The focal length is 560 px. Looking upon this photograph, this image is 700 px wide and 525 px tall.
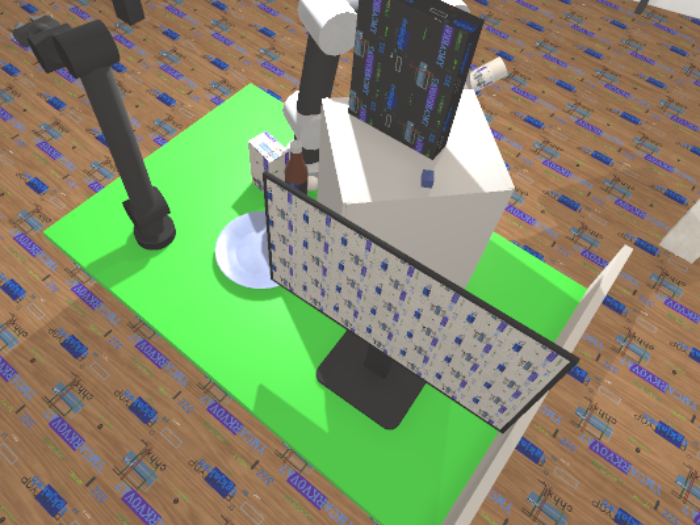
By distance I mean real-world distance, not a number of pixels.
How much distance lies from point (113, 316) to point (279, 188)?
136.5 cm

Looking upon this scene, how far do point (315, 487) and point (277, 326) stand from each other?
2.345 feet

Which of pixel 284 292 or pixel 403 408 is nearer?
pixel 403 408

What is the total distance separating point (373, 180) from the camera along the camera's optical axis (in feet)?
3.60

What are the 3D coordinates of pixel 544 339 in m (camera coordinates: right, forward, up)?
(0.280, 0.824, -0.110)

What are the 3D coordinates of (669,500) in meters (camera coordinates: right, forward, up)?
(1.025, 1.864, -0.766)

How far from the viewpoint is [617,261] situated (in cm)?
129.4

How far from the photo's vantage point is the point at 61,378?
1915 mm

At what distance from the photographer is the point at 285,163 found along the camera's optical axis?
146.9 centimetres

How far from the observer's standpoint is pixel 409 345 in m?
1.08

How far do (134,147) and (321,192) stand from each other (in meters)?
0.45

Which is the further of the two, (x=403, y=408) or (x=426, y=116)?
(x=403, y=408)

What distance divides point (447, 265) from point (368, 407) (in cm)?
37.0

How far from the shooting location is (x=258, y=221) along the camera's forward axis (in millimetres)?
1498

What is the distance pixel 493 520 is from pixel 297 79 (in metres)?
2.14

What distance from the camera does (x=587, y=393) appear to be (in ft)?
6.70

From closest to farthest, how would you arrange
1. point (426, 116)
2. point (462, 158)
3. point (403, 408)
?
point (426, 116) → point (462, 158) → point (403, 408)

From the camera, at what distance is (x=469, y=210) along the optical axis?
114.8 cm

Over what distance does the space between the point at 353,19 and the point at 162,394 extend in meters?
1.36

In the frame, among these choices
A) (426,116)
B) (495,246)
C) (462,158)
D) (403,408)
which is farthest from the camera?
(495,246)

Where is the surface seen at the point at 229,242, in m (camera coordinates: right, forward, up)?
(-0.314, 1.457, 0.053)

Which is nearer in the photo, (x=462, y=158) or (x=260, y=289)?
(x=462, y=158)

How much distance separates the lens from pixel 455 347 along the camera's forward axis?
0.98 m
